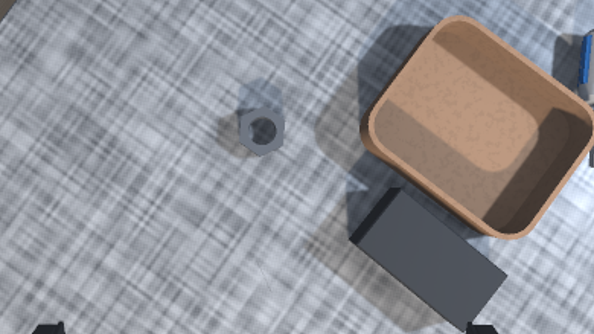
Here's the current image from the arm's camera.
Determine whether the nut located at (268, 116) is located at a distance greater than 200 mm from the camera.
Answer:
Yes.
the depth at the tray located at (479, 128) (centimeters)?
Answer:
Around 37.6 cm.
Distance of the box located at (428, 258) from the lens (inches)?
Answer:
Around 13.6 in.
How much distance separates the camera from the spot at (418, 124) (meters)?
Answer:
Around 0.373 m.
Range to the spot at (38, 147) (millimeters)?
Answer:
Around 360 mm.
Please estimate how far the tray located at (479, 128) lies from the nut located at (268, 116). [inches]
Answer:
Around 5.0 in.
